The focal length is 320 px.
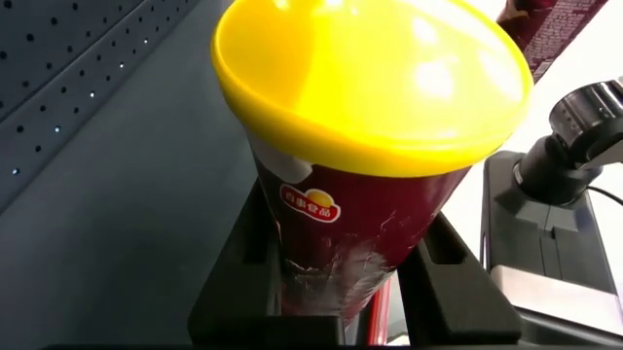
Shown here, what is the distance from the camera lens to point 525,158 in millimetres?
470

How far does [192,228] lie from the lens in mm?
257

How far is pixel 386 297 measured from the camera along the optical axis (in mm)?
241

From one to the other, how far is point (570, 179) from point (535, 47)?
0.768ft

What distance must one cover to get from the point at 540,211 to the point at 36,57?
59.9cm

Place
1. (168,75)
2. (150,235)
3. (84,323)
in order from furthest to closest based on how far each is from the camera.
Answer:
(168,75)
(150,235)
(84,323)

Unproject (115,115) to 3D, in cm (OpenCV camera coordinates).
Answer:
(-19.8, -6.7, 32.2)

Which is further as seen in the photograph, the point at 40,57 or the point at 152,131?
the point at 152,131

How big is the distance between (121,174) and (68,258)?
0.257 feet

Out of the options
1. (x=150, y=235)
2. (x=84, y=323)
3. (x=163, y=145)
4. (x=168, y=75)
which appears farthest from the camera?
(x=168, y=75)

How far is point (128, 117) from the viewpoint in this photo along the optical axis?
1.055 feet

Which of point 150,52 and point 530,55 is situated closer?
point 530,55

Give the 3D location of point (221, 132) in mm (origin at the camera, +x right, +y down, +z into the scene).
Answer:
(-89, -49, 319)

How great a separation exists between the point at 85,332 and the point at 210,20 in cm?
39.9

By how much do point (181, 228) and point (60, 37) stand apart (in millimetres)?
195

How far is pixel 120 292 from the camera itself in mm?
225

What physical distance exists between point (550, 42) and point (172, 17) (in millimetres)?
425

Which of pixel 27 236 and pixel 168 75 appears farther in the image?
pixel 168 75

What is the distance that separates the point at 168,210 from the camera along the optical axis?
0.265 metres

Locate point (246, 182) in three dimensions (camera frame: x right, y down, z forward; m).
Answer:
(-0.057, 0.001, 0.288)

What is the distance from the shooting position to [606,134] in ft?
1.168

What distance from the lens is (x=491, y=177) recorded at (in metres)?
0.507

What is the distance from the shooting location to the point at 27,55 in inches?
9.73
